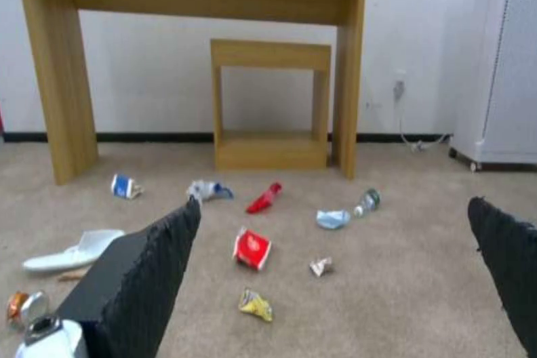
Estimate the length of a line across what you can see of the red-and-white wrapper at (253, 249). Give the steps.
Physical span ≈ 10.1 cm
Endpoints: (235, 241), (267, 256)
Span in the image = √((267 − 235)² + (256 − 241)²) = 35 px
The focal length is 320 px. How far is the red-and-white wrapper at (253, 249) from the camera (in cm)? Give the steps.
Depth = focal length × physical span / span in the image = 320 × 10.1 / 35 = 92.3 cm
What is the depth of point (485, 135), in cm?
175.3
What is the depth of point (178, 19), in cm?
187.7
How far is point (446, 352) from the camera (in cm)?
74.2
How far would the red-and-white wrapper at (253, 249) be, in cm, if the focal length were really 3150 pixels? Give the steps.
Depth = focal length × physical span / span in the image = 3150 × 10.1 / 35 = 909.0 cm
